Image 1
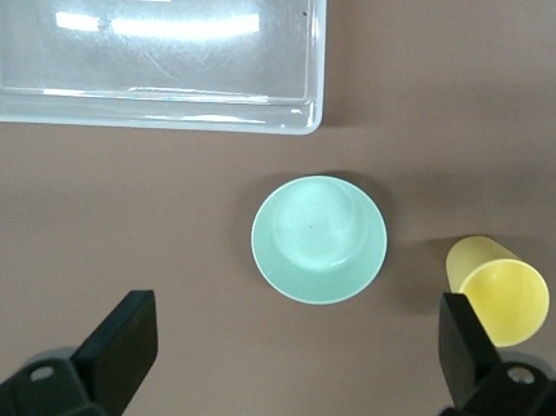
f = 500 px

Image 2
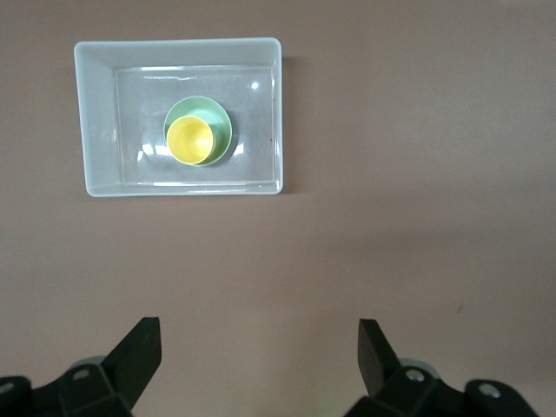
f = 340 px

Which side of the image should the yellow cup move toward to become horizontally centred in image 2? right
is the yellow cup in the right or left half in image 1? right
